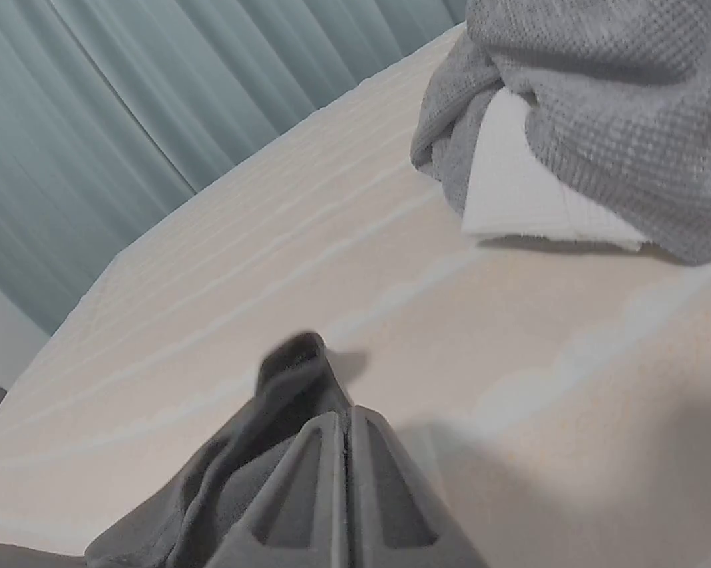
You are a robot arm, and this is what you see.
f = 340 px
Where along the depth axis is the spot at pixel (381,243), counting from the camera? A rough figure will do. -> 21 centimeters
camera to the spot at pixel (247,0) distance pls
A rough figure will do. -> 90 centimeters
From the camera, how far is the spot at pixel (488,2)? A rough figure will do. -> 13 centimeters
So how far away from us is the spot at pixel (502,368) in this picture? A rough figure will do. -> 12 centimeters
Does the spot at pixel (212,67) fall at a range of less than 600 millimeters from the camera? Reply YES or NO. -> NO
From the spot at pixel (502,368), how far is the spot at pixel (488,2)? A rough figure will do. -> 17 centimeters
